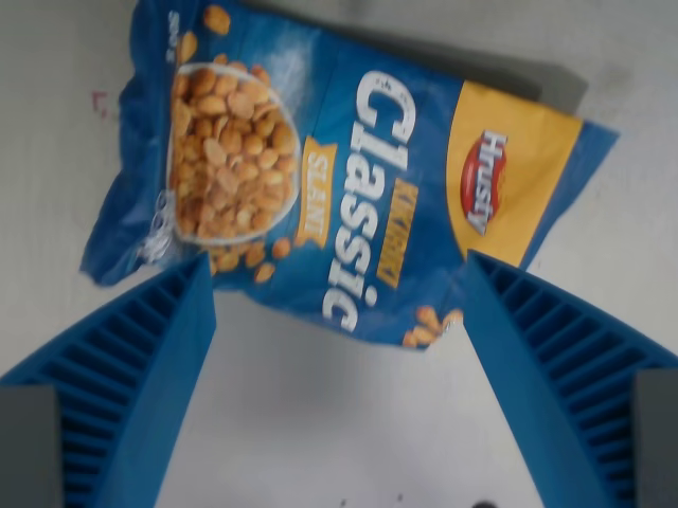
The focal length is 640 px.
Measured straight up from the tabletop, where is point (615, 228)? 0.0 cm
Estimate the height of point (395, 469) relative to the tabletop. 0.0 cm
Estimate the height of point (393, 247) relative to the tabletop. 2.1 cm
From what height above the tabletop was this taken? 31.7 cm
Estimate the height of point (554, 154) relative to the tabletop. 3.4 cm
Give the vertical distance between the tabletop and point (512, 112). 2.8 cm
